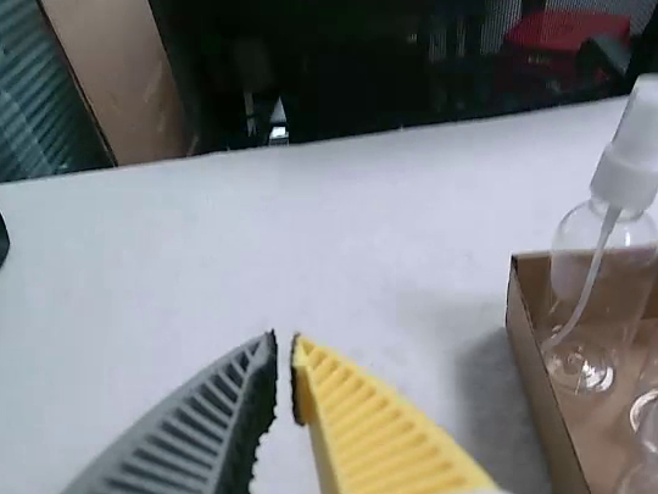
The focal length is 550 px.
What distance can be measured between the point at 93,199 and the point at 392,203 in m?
0.248

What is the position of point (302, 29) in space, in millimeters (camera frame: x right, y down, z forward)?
(-29, -244, 612)

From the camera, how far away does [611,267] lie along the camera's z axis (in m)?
0.230

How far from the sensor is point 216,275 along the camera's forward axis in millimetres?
362

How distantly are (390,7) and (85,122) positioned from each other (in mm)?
745

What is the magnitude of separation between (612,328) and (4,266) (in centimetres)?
39.6

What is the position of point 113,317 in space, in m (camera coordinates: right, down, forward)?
(-0.136, 0.045, 0.347)

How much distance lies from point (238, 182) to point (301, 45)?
26.3cm

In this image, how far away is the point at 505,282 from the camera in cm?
32.2

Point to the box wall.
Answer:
(533,353)

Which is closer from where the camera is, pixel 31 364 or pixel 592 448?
pixel 592 448

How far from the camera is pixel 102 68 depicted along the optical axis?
1.061m

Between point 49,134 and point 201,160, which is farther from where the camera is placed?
point 49,134

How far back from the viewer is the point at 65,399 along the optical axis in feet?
1.003

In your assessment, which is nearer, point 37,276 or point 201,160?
point 37,276

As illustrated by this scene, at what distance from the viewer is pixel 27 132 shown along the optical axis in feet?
3.237

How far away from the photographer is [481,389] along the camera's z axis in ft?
0.900

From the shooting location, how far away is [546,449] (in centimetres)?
24.4
